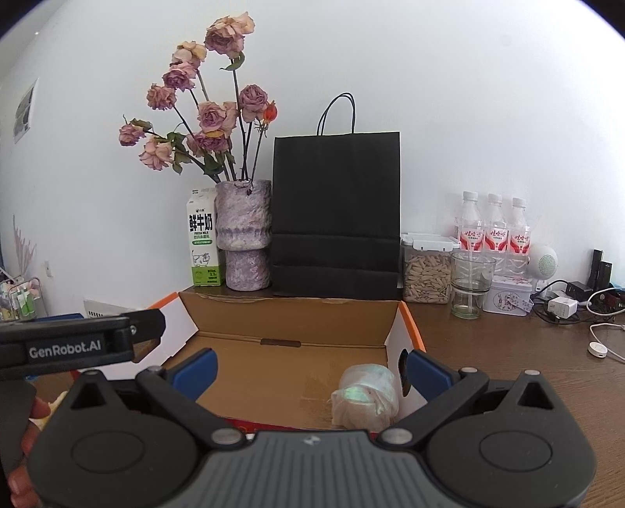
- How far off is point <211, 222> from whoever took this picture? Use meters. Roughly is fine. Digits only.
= 0.63
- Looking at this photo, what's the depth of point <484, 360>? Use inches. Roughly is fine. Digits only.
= 13
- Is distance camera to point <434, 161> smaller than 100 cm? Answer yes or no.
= yes
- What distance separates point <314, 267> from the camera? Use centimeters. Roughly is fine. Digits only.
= 58
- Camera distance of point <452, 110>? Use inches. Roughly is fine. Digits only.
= 20
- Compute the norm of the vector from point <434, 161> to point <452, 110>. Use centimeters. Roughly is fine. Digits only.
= 14
